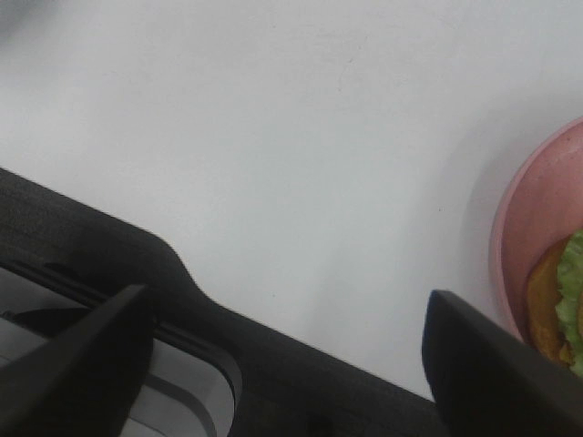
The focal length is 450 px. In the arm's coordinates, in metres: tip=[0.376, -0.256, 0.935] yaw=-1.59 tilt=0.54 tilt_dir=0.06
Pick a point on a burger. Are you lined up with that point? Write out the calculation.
Burger: pixel (558, 305)
Spot straight below the gripper: (304, 310)
Offset right in the image ≈ 0.153 m
Offset up in the image ≈ 0.006 m
Image right, in the arm's axes = (cos(yaw), sin(yaw)) = (cos(-1.59), sin(-1.59)) = (-0.019, -1.000)
Image up, in the arm's axes = (-sin(yaw), cos(yaw)) = (1.000, -0.019)
Move = offset right × image right + offset up × image up = 0.153 × (-0.019, -1.000) + 0.006 × (1.000, -0.019) = (0.003, -0.153) m
Target = tip + move = (0.376, -0.256) + (0.003, -0.153) = (0.379, -0.409) m
Distance to move = √(0.003² + (-0.153)²) = 0.153 m
Lined up (within 0.02 m)? 0.153 ≥ 0.02, so no
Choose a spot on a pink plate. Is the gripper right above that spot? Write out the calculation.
Pink plate: pixel (526, 219)
Spot straight below the gripper: (304, 310)
Offset right in the image ≈ 0.138 m
Offset up in the image ≈ 0.058 m
Image right, in the arm's axes = (cos(yaw), sin(yaw)) = (cos(-1.59), sin(-1.59)) = (-0.019, -1.000)
Image up, in the arm's axes = (-sin(yaw), cos(yaw)) = (1.000, -0.019)
Move = offset right × image right + offset up × image up = 0.138 × (-0.019, -1.000) + 0.058 × (1.000, -0.019) = (0.055, -0.139) m
Target = tip + move = (0.376, -0.256) + (0.055, -0.139) = (0.431, -0.395) m
Distance to move = √(0.055² + (-0.139)²) = 0.149 m
Lined up (within 0.02 m)? 0.149 ≥ 0.02, so no
